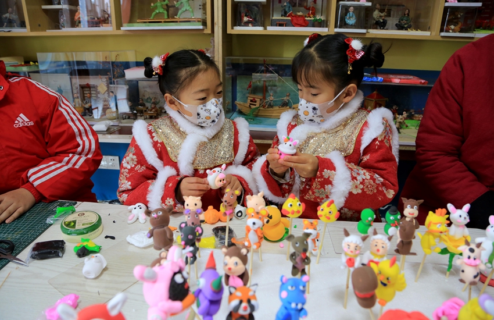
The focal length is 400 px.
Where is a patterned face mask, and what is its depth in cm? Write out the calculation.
Location: (204, 112)
Opposite edges: (182, 114), (222, 110)
Apparent size = √((222 - 182)² + (114 - 110)²) = 40 px
Real size ≈ 10.8 cm
Distance = focal length · real size / apparent size = 400 · 10.8 / 40 = 108.0 cm
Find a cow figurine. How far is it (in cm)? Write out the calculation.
Location: (471, 263)
Opposite edges: (468, 240), (470, 285)
Apparent size = √((470 - 468)² + (285 - 240)²) = 45 px
Real size ≈ 7.3 cm
Distance = focal length · real size / apparent size = 400 · 7.3 / 45 = 64.9 cm
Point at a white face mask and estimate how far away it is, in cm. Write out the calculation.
Location: (317, 110)
Opposite edges: (299, 116), (344, 102)
Apparent size = √((344 - 299)² + (116 - 102)²) = 47 px
Real size ≈ 12.0 cm
Distance = focal length · real size / apparent size = 400 · 12.0 / 47 = 102.1 cm
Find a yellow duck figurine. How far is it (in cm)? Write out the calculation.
Location: (388, 280)
Opposite edges: (385, 305), (389, 259)
Apparent size = √((389 - 385)² + (305 - 259)²) = 46 px
Real size ≈ 6.9 cm
Distance = focal length · real size / apparent size = 400 · 6.9 / 46 = 60.0 cm
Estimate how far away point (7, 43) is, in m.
1.918
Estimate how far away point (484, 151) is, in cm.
98.2
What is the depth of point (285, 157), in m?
0.880
